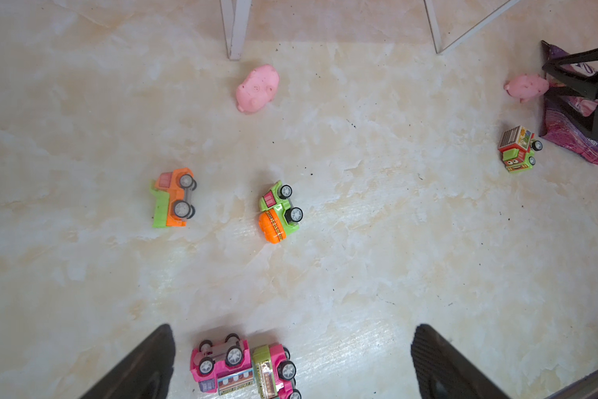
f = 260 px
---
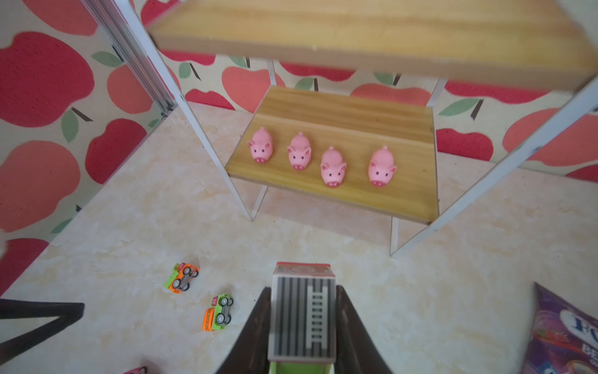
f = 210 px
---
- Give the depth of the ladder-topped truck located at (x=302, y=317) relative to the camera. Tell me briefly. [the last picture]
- The ladder-topped truck located at (x=302, y=317) has a depth from the camera of 7.9 cm.
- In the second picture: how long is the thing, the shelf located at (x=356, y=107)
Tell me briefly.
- The estimate for the length of the shelf located at (x=356, y=107) is 28.8 cm.
